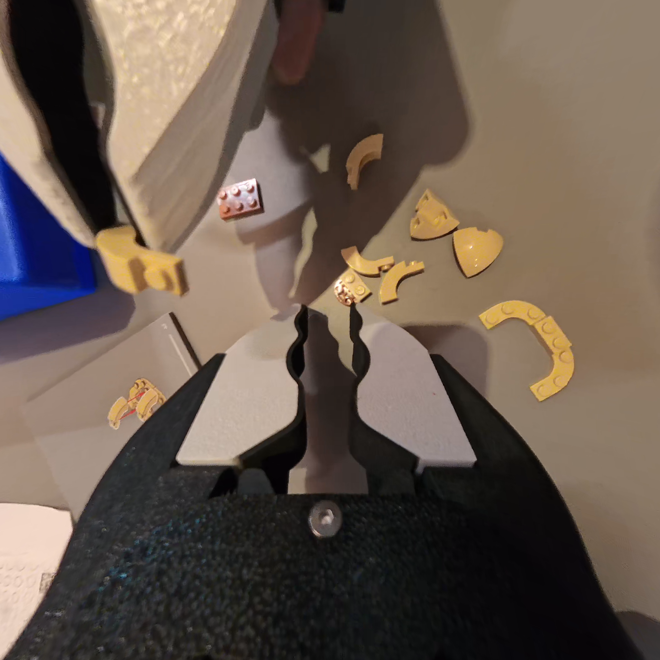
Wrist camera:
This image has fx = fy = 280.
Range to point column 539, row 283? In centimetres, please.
13.0 centimeters
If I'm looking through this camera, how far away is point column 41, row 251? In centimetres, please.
12.9 centimeters
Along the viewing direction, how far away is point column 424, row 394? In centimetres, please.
7.9 centimeters
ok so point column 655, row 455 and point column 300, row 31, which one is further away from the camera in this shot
point column 655, row 455
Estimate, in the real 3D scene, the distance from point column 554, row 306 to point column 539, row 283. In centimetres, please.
1.3 centimeters
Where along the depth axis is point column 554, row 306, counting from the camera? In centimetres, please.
12.9 centimeters
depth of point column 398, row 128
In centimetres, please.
13.9 centimeters
